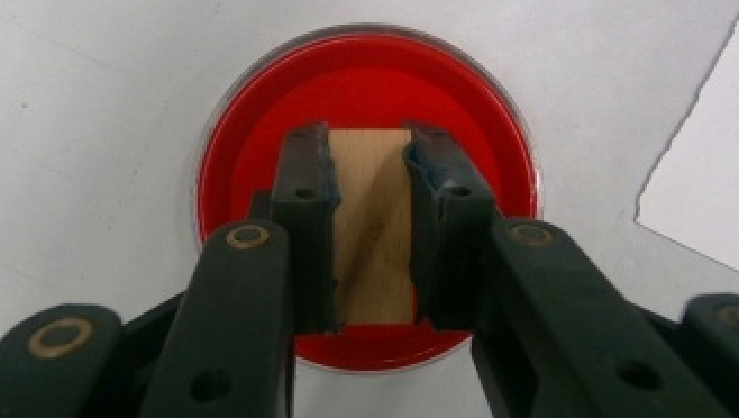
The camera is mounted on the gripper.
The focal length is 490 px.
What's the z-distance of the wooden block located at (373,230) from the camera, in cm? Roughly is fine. about 9 centimeters
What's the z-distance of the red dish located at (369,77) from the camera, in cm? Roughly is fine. about 11 centimeters
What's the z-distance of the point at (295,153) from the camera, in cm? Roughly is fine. about 8 centimeters
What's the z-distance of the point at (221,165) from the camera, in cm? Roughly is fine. about 11 centimeters
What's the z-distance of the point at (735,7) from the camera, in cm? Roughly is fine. about 12 centimeters
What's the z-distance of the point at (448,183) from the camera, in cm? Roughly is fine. about 8 centimeters
